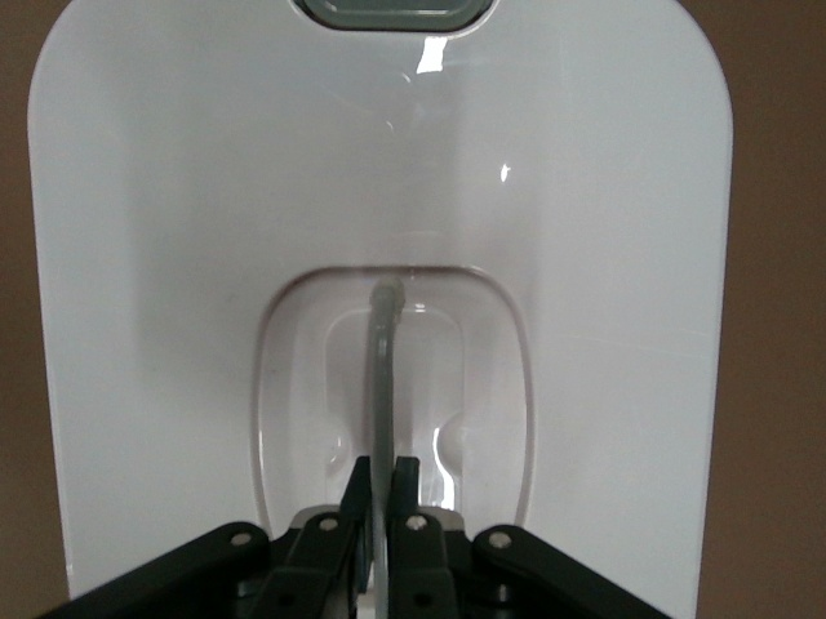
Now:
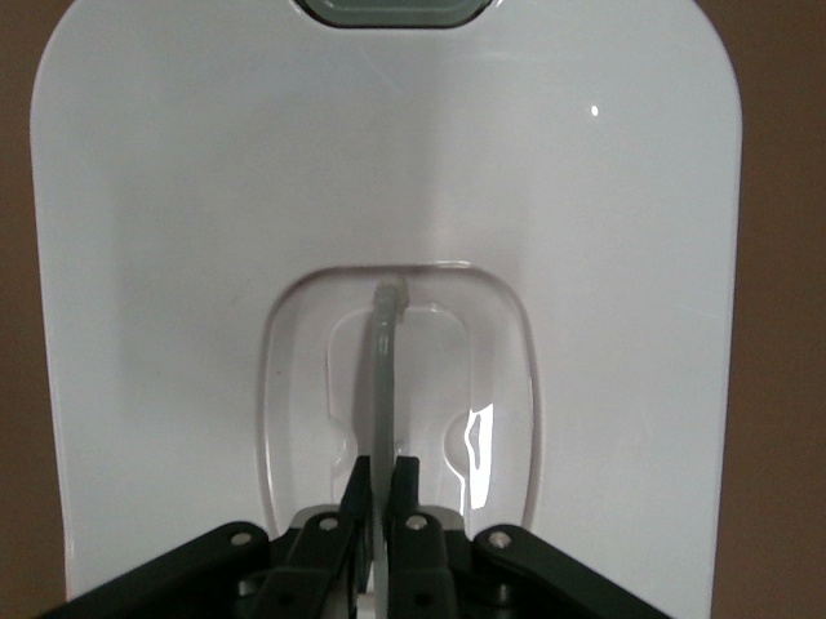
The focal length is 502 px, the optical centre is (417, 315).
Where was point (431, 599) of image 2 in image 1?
on the gripper
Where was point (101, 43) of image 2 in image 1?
[78, 107]
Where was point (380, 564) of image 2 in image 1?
moved
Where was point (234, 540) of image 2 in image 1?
on the gripper
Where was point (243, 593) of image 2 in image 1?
on the gripper
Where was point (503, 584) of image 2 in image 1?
on the gripper
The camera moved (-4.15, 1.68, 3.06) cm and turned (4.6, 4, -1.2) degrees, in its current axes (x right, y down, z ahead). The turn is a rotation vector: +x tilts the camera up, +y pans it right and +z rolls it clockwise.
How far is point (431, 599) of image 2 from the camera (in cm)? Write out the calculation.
In image 1: it moves with the camera, so can't triangulate
Depth by eye ≈ 8.6 cm
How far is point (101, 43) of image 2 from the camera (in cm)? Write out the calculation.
In image 1: (78, 107)
Lens distortion: small
Without the rotation = (78, 107) rotated by (-4.6, -4, 1.2) degrees = (40, 136)
Parallax in y = 136 - 43 = 93 px
Pixels from centre = 136 - 315 = -179 px
Depth = (focal length · move down - pixels from centre · move ahead) / parallax = (502 · 1.68 - (-179) · 3.06) / 93 = (843.36 - (-547.74)) / 93 = 1391.1 / 93 = 15.0 cm
